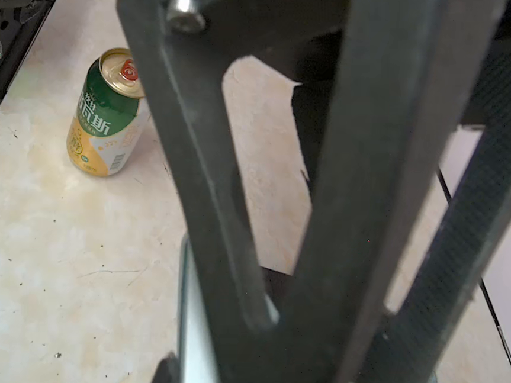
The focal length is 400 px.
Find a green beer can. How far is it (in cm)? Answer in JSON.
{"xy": [108, 113], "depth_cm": 33.8}
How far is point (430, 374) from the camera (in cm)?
8.5
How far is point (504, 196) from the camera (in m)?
0.080
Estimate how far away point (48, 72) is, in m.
0.452
